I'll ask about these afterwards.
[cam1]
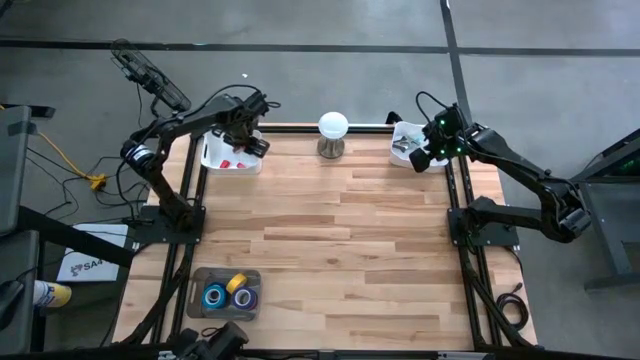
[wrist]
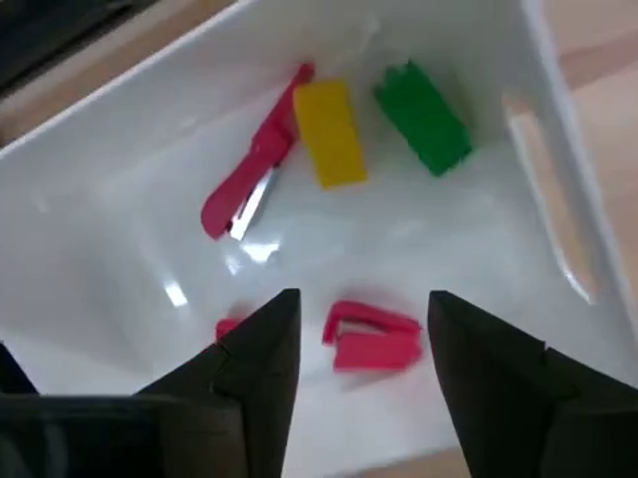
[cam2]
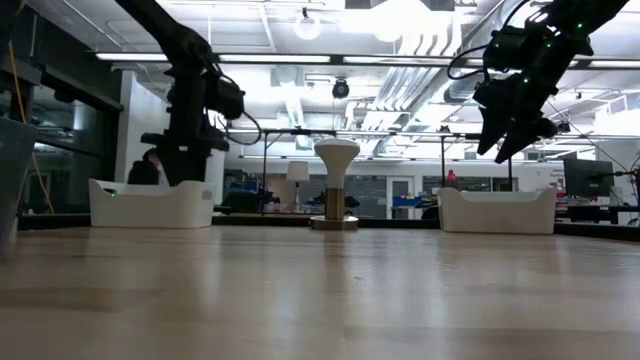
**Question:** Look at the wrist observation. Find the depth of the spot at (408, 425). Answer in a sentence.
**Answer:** It's 20.1 centimeters away.

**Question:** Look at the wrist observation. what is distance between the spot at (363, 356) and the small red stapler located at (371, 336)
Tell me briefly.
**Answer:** ~1.0 centimeters

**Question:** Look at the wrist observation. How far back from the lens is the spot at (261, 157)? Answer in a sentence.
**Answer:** Its depth is about 16.6 centimeters.

